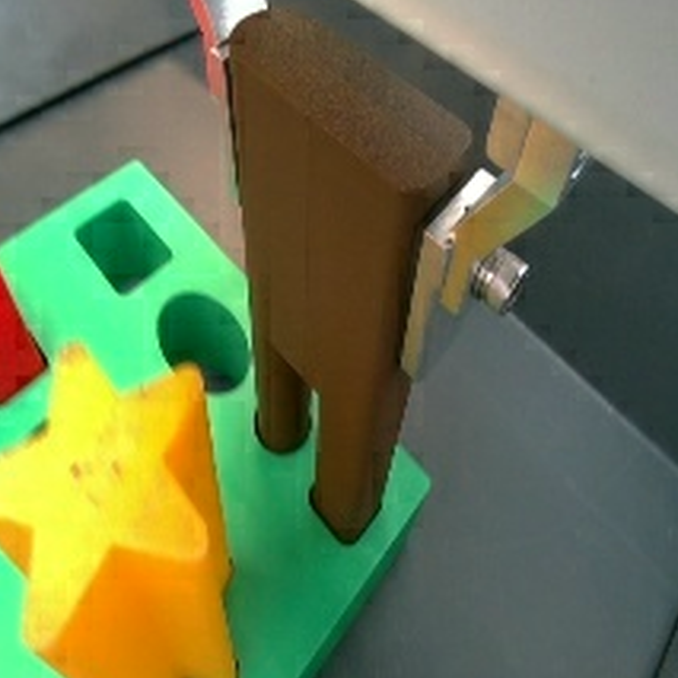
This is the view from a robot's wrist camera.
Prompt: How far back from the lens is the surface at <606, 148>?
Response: About 70mm.

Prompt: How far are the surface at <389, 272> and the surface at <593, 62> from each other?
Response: My estimate is 54mm.

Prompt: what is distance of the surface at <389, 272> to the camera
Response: The camera is 114mm from the surface at <389, 272>.

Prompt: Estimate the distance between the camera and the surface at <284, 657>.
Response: Estimated at 182mm.

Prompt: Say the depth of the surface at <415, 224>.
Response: About 106mm from the camera.

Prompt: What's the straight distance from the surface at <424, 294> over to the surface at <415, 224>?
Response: About 15mm, straight-line.

